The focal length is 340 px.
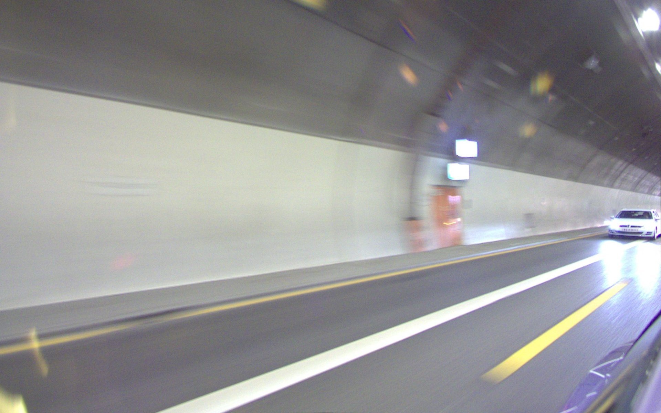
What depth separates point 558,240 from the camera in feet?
48.4

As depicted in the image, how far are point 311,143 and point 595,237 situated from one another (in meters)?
15.9

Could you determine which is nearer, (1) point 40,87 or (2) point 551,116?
(1) point 40,87

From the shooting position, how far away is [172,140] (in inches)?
242

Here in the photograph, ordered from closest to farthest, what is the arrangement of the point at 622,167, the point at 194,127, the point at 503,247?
the point at 194,127 → the point at 503,247 → the point at 622,167

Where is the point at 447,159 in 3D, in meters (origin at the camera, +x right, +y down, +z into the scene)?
(4.18, -1.44, 11.79)

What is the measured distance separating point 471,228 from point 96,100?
12.3m

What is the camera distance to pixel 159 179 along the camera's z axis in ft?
19.9

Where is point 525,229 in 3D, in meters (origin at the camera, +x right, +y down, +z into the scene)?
(9.64, 1.25, 16.48)

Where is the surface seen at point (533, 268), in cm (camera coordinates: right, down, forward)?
(498, 153, 821)

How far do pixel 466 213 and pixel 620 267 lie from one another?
5.12 metres

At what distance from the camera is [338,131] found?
8.41 m

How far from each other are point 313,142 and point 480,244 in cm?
811

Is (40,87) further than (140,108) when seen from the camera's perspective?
No

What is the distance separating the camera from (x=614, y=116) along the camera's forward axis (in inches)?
704

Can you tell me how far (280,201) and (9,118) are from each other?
4630 millimetres

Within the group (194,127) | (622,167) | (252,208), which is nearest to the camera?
(194,127)

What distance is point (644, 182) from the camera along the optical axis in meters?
35.1

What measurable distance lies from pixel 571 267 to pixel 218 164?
8592 mm

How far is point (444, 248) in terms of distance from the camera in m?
11.4

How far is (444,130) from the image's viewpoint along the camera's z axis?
36.0 ft

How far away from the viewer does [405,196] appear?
10598mm

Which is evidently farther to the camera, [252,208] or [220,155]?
[252,208]
